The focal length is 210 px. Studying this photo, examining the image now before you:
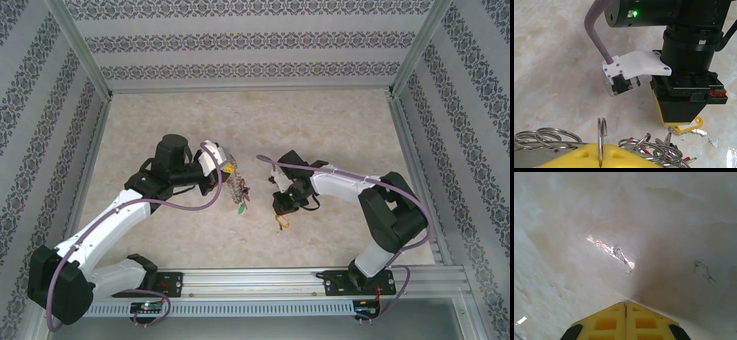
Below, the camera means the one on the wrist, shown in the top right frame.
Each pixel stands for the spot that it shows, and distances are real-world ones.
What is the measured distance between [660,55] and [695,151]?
0.146 metres

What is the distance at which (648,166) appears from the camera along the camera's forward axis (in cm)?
7.4

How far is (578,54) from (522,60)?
0.366 ft

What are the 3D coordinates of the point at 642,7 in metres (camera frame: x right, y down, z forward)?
(0.014, -0.066, 0.185)

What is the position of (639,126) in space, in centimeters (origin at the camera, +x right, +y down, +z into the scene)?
(2.0, 6.5, 33.3)

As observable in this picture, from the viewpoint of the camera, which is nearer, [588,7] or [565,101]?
[565,101]

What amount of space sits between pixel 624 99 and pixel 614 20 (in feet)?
0.599

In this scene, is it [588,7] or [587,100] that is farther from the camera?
[588,7]

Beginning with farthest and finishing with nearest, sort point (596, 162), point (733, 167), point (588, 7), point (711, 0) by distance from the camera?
point (588, 7), point (733, 167), point (711, 0), point (596, 162)

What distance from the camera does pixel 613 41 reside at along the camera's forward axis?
43.8cm

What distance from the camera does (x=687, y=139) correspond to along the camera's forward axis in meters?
0.324

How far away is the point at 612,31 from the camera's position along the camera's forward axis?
45.4 cm

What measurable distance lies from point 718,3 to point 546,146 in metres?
0.193

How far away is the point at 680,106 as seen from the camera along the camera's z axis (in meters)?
0.265

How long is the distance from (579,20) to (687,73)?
0.314 m

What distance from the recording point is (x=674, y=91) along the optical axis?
0.229 meters

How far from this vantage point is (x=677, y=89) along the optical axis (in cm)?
22.9

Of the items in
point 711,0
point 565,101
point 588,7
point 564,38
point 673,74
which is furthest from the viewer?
point 588,7

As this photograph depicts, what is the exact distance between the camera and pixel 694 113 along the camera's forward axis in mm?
277

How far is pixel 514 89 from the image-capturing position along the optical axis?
0.362 m

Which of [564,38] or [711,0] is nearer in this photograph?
[711,0]

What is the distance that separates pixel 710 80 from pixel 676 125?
7.6cm

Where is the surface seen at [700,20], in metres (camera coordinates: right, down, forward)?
(0.073, -0.062, 0.215)
